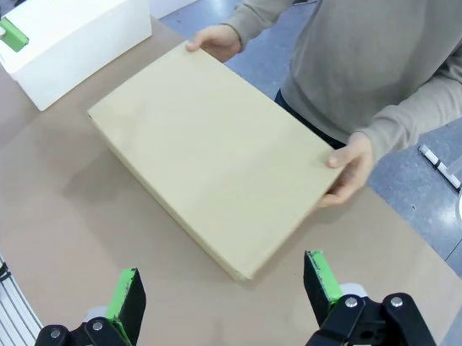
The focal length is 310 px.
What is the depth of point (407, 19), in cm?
39.9
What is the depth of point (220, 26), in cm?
52.3
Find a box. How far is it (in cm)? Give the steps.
Position in the image: (209, 154)
Edges: (160, 204), (266, 95)
Apparent size = √((266 − 160)² + (204 − 95)²) = 152 px
Real size ≈ 22.7 cm
Distance = focal length × real size ÷ apparent size = 310 × 22.7 ÷ 152 = 46.3 cm
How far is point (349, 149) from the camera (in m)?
0.406
